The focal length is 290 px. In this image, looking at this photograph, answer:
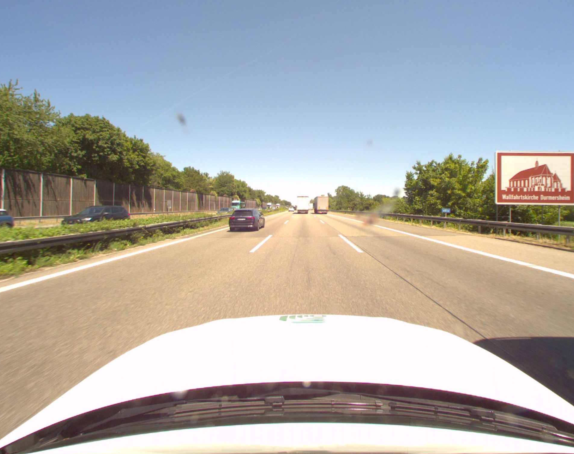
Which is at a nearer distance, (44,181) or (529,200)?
(529,200)

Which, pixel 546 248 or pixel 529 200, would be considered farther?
pixel 529 200

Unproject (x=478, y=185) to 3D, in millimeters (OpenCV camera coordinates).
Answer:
(16339, -3468, 23934)

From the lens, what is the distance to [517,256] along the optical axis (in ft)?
27.2

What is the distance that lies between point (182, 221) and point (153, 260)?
32.2ft

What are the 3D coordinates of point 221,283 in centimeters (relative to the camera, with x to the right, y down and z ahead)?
(-131, 111, 602)

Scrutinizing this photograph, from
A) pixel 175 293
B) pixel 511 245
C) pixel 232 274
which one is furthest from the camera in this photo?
pixel 511 245

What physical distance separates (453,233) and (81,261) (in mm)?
16194

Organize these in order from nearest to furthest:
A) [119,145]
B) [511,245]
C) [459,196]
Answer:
[511,245] → [459,196] → [119,145]

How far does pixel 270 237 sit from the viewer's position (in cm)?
1458

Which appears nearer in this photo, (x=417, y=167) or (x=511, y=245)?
(x=511, y=245)

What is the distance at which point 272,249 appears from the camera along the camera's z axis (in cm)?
1058

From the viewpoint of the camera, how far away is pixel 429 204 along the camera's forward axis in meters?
27.3

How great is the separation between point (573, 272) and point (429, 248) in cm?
413

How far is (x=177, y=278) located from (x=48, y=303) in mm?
2161

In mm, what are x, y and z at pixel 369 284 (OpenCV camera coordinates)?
(1654, 1110, 5791)

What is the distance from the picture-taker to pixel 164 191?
60384 mm

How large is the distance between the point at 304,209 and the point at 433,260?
57.0 m

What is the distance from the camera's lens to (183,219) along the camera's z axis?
18418mm

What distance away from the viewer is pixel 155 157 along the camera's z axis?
59386 mm

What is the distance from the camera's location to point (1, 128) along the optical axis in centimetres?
2711

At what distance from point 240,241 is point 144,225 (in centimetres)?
460

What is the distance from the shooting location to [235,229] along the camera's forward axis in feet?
54.6
